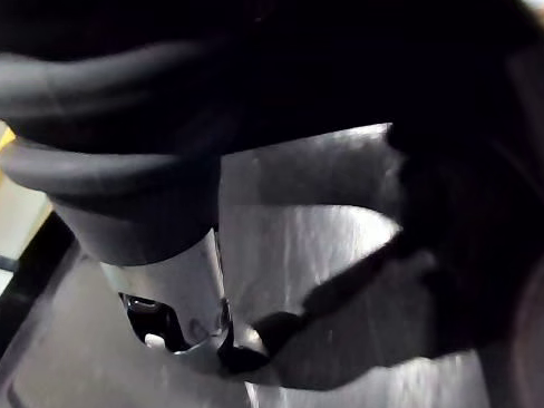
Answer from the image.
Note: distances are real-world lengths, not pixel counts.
Between point (482, 350) and point (420, 365), what's the distance? Use a full sentence. The estimated distance from point (420, 365) to point (482, 350) is 1.7 cm.
How far off is point (446, 163) from whoever took this picture? Use a full sentence. Along the camera's viewing axis, point (446, 163) is 11.8 cm out.
Can you tell how far point (323, 309) is from the camera? Use a full sentence. Point (323, 309) lies at roughly 11.3 cm from the camera.
Under 5 cm from the camera, point (541, 97)? No.
Give me the range from the camera to point (482, 350). Use a full sentence. The camera sees point (482, 350) at a depth of 9.8 cm.
How far from point (411, 271) is point (541, 97)? Use a full sentence. The distance of point (541, 97) from point (411, 271) is about 6.7 cm.
Judging from the image, how far is point (446, 163) from point (323, 309)? Use a full sentence. Measured point to point, point (446, 163) and point (323, 309) are 6.4 cm apart.
